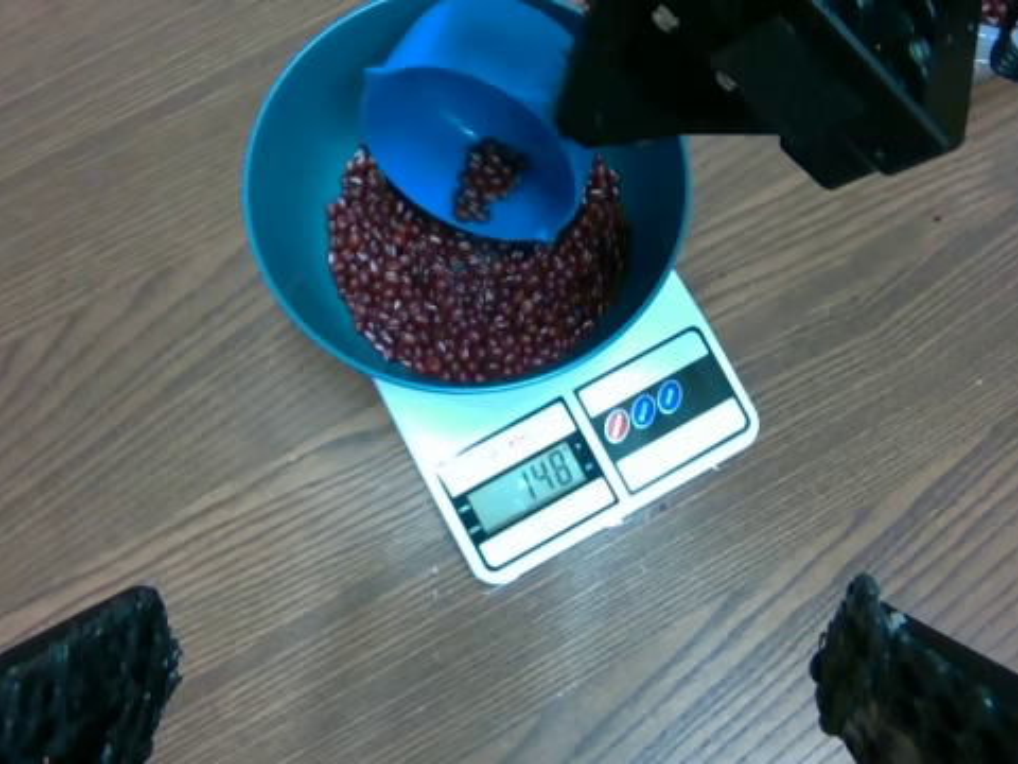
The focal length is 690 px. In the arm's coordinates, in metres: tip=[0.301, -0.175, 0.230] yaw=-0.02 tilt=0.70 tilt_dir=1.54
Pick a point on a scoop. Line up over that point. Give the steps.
Scoop: at (437, 113)
Spot straight below the gripper: (500, 575)
Gap right in the image ≈ -0.025 m
Gap up in the image ≈ 0.173 m
Image right, in the arm's axes = (cos(yaw), sin(yaw)) = (cos(-0.02), sin(-0.02)) = (1.000, -0.020)
Image up, in the arm's axes = (-sin(yaw), cos(yaw)) = (0.020, 1.000)
Move = gap right · image right + gap up · image up = -0.025 · (1.000, -0.020) + 0.173 · (0.020, 1.000) = (-0.022, 0.173) m
Target = tip + move = (0.301, -0.175) + (-0.022, 0.173) = (0.279, -0.002) m
Distance to move = √((-0.022)² + 0.173²) = 0.174 m
Lined up before moving (within 0.02 m)? 0.174 ≥ 0.02, so no
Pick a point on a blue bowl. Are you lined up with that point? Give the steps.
Blue bowl: at (306, 134)
Spot straight below the gripper: (500, 575)
Gap right in the image ≈ -0.084 m
Gap up in the image ≈ 0.179 m
Image right, in the arm's axes = (cos(yaw), sin(yaw)) = (cos(-0.02), sin(-0.02)) = (1.000, -0.020)
Image up, in the arm's axes = (-sin(yaw), cos(yaw)) = (0.020, 1.000)
Move = gap right · image right + gap up · image up = -0.084 · (1.000, -0.020) + 0.179 · (0.020, 1.000) = (-0.080, 0.181) m
Target = tip + move = (0.301, -0.175) + (-0.080, 0.181) = (0.221, 0.006) m
Distance to move = √((-0.080)² + 0.181²) = 0.198 m
Lined up (within 0.02 m)? 0.198 ≥ 0.02, so no
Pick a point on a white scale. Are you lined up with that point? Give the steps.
White scale: at (552, 455)
Spot straight below the gripper: (500, 575)
Gap right in the image ≈ 0.024 m
Gap up in the image ≈ 0.054 m
Image right, in the arm's axes = (cos(yaw), sin(yaw)) = (cos(-0.02), sin(-0.02)) = (1.000, -0.020)
Image up, in the arm's axes = (-sin(yaw), cos(yaw)) = (0.020, 1.000)
Move = gap right · image right + gap up · image up = 0.024 · (1.000, -0.020) + 0.054 · (0.020, 1.000) = (0.025, 0.054) m
Target = tip + move = (0.301, -0.175) + (0.025, 0.054) = (0.326, -0.121) m
Distance to move = √(0.025² + 0.054²) = 0.060 m
Lined up (within 0.02 m)? 0.060 ≥ 0.02, so no
